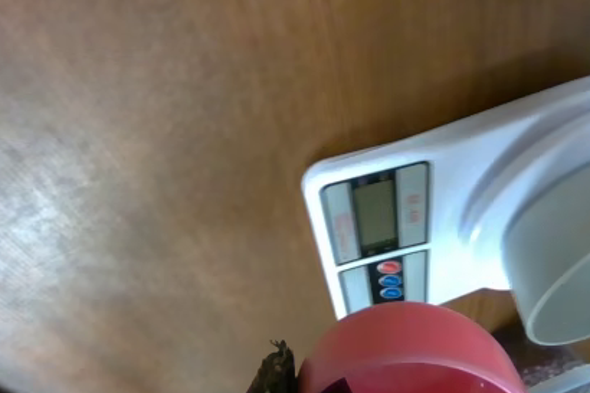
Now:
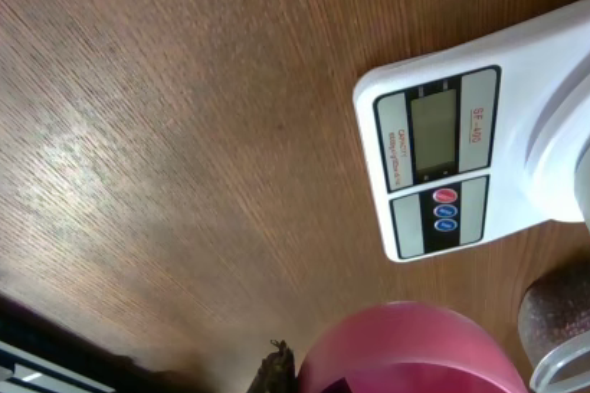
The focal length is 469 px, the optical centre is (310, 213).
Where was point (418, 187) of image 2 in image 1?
[364, 261]
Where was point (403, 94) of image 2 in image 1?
[346, 183]
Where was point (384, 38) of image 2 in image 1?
[329, 135]
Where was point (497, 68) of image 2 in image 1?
[426, 163]
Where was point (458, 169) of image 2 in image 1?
[399, 244]
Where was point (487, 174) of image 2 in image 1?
[425, 249]
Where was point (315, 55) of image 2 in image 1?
[268, 149]
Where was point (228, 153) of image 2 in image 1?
[187, 232]
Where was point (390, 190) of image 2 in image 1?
[339, 263]
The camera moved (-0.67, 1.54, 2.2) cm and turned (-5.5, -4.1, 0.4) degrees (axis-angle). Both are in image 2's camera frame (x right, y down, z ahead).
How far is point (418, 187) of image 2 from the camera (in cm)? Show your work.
Same point in image 1: (364, 261)
Lens distortion: small
With the camera's turn undone = (364, 261) rotated by (5.5, 4.1, -0.4) degrees = (398, 216)
Parallax in y = 216 - 187 = 29 px
Pixels from centre = 216 - 213 = 3 px
Depth = (focal length * move down - pixels from centre * move ahead) / parallax = (469 * 1.54 - 3 * 2.2) / 29 = (722.26 - 6.6) / 29 = 715.66 / 29 = 24.7 cm
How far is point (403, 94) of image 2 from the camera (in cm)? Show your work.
Same point in image 1: (346, 183)
Lens distortion: small
With the camera's turn undone = (346, 183) rotated by (5.5, 4.1, -0.4) degrees = (380, 137)
Parallax in y = 137 - 94 = 43 px
Pixels from centre = 137 - 213 = -76 px
Depth = (focal length * move down - pixels from centre * move ahead) / parallax = (469 * 1.54 - (-76) * 2.2) / 43 = (722.26 - (-167.2)) / 43 = 889.46 / 43 = 20.7 cm
